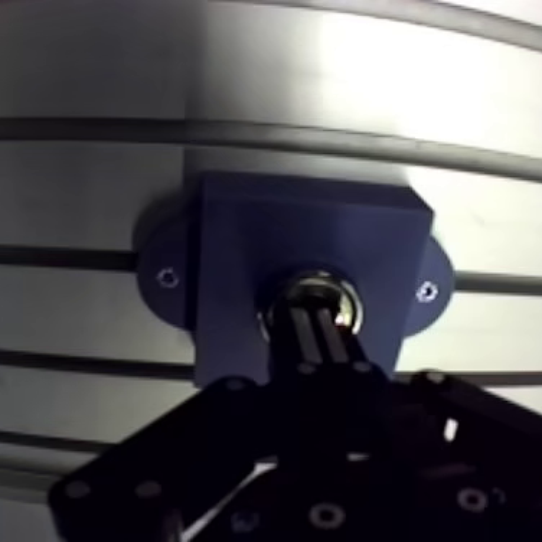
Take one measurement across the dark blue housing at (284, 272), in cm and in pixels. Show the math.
Physical size ≈ 11.5 cm
Opposite edges: (138, 283), (448, 261)
Size in the image = √((448 - 138)² + (283 - 261)²) = 311 px
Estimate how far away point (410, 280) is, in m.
0.177
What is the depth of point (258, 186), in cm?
17.4
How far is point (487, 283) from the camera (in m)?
0.212
